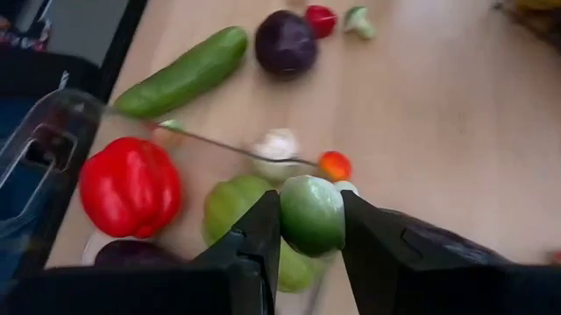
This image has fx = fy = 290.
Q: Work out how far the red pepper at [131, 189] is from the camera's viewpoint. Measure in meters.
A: around 0.231 m
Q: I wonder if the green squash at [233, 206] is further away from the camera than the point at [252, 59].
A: no
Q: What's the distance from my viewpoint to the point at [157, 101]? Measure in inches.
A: around 11.8 in
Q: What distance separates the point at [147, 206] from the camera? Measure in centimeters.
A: around 23.4 cm
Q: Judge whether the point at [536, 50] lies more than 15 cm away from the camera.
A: yes
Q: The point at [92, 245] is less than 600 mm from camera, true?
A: yes
